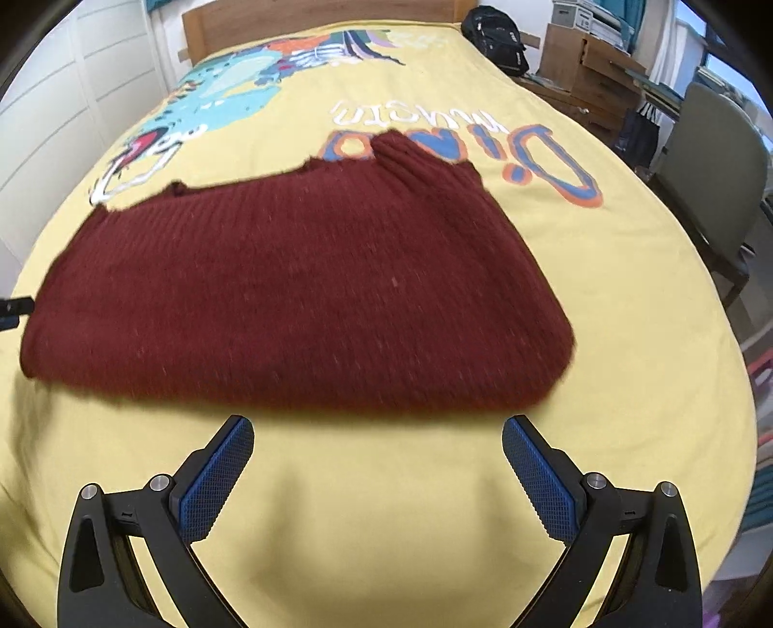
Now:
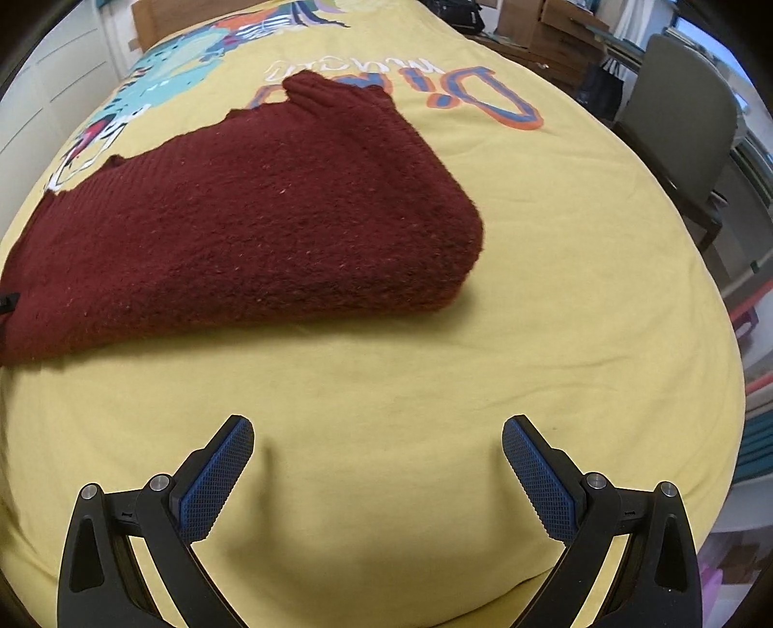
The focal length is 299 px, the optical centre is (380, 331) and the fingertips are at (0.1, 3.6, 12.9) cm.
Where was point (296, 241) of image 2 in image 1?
[415, 344]
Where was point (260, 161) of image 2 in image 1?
[363, 239]
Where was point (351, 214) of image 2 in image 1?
[464, 320]
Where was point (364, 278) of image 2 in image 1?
[478, 389]
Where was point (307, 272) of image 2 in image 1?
[429, 378]
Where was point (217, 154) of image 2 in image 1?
[312, 219]
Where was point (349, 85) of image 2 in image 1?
[443, 159]
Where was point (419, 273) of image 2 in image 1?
[524, 387]
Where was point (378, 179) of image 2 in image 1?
[486, 285]
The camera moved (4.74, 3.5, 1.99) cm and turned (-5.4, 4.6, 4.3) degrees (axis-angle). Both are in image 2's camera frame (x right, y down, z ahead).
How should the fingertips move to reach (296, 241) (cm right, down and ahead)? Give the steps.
Match in image 1: (415, 344)
Lens distortion: small
With the camera's turn undone = (415, 344) rotated by (5.4, -4.6, -4.3) degrees = (391, 314)
Shift in x = 391 - 296 = 95 px
Pixels from centre = 391 - 380 = 11 px
Depth = (focal length * move right - pixels from centre * move ahead) / shift = (299 * 4.74 - 11 * 1.99) / 95 = (1417.26 - 21.89) / 95 = 1395.37 / 95 = 14.7 cm
Right of the camera ~ -4.4 cm
Down from the camera ~ -4.7 cm
From the fingertips = (right, down, depth) - fingertips = (-4.4, -4.7, 14.7) - (0.1, 3.6, 12.9) = (-4.5, -8.3, 1.8) cm
Between the fingers? no
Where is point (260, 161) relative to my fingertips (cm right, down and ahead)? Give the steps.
Match in image 1: (363, 239)
Lens distortion: too large to triangulate
Depth ~ 15.9 cm
Right of the camera ~ -7.8 cm
Down from the camera ~ -11.0 cm
From the fingertips = (right, down, depth) - fingertips = (-7.8, -11.0, 15.9) - (0.1, 3.6, 12.9) = (-7.9, -14.6, 3.0) cm
Between the fingers? no
